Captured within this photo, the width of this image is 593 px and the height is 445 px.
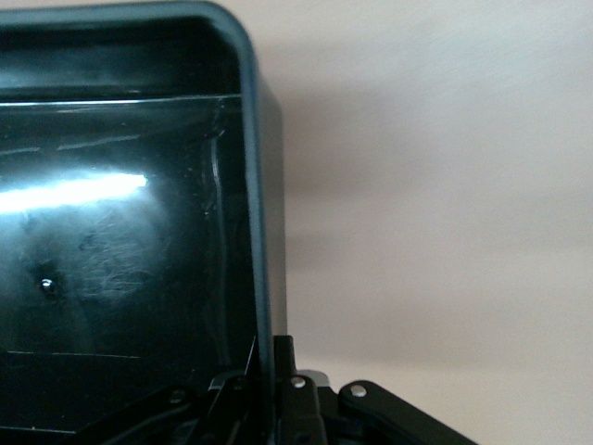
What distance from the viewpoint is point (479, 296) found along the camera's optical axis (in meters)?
0.278

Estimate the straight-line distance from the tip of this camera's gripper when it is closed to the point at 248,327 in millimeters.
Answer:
54

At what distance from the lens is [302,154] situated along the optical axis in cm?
26.0

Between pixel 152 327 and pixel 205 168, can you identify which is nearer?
pixel 205 168

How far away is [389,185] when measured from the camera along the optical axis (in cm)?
25.8

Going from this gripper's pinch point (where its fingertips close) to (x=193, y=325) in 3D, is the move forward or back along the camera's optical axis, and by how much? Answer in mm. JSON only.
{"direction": "forward", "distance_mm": 51}

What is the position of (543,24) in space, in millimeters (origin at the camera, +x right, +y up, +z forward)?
(145, 118, 210)

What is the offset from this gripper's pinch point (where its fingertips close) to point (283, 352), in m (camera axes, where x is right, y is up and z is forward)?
(0.005, 0.009, -0.023)

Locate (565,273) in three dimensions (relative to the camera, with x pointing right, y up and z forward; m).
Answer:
(0.196, -0.036, 0.261)

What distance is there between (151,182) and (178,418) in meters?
0.130

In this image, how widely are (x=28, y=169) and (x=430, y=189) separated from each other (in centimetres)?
25.1

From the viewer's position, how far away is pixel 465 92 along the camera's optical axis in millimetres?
229

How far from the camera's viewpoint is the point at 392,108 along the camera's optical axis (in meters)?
0.239

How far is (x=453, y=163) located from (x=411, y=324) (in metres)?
0.134

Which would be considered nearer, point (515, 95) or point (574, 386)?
point (515, 95)

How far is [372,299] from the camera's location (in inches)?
11.55

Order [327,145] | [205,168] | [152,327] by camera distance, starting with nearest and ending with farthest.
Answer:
[205,168], [152,327], [327,145]

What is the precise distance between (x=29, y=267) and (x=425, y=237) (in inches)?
10.34

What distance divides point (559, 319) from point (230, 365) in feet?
0.820

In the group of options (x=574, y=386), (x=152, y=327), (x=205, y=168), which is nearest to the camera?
(x=205, y=168)

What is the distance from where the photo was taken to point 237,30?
9.1cm

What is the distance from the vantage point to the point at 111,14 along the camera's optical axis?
0.093 meters

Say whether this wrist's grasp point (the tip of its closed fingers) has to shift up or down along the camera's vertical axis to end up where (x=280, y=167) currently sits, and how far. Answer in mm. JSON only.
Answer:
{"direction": "up", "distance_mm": 82}

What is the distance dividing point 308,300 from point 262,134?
0.727ft

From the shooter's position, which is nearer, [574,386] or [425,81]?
[425,81]

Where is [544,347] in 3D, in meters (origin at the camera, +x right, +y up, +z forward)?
(0.197, -0.099, 0.285)

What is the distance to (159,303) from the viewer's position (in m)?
0.213
